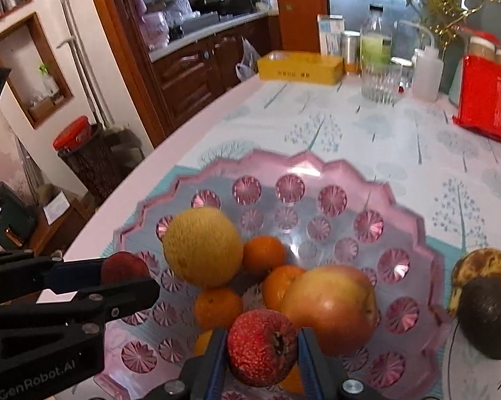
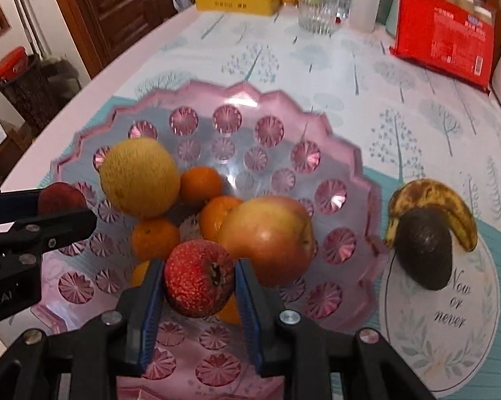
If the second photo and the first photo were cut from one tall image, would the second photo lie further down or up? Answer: Down
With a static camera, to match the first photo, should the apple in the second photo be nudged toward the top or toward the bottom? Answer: Toward the bottom
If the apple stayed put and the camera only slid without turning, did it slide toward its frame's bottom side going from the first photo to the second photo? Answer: Yes
